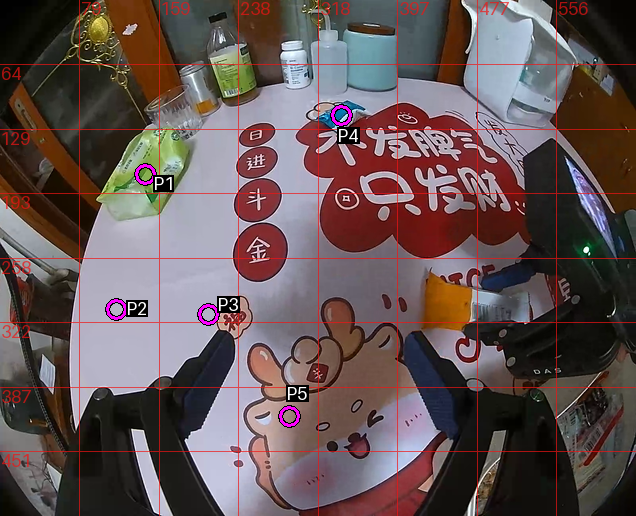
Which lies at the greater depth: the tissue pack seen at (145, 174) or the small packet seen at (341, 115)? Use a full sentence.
When the tissue pack seen at (145, 174) and the small packet seen at (341, 115) are compared by camera distance, the farther is the small packet.
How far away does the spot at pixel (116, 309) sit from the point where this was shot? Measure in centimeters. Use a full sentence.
The spot at pixel (116, 309) appears at a camera distance of 21.6 cm.
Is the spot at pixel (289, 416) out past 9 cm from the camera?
yep
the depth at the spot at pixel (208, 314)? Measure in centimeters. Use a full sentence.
Measured from the camera, the spot at pixel (208, 314) is 20.9 cm away.
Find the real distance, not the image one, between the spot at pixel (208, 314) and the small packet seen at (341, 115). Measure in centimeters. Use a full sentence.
The Euclidean distance from the spot at pixel (208, 314) to the small packet seen at (341, 115) measures 30.2 cm.
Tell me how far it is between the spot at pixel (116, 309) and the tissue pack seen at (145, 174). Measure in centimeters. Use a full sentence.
The straight-line distance between the spot at pixel (116, 309) and the tissue pack seen at (145, 174) is 17.6 cm.
